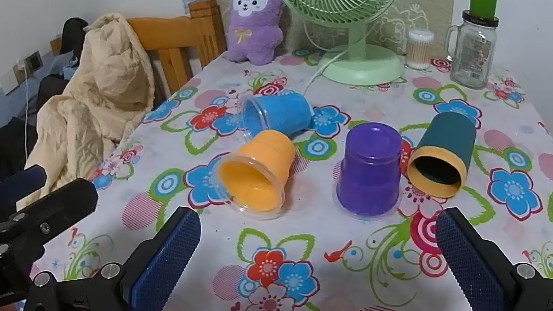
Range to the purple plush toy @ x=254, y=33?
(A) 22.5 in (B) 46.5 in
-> (A)
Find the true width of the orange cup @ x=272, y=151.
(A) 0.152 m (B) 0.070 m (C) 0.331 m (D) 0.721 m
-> (B)
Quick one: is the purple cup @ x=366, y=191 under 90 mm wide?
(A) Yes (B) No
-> (A)
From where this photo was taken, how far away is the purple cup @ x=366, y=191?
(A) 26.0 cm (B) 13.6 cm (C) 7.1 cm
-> (A)
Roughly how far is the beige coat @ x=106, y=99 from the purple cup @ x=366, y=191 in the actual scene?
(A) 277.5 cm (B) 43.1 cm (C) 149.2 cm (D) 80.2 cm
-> (D)
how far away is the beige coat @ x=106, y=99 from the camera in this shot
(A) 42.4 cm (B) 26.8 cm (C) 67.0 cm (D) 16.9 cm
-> (C)
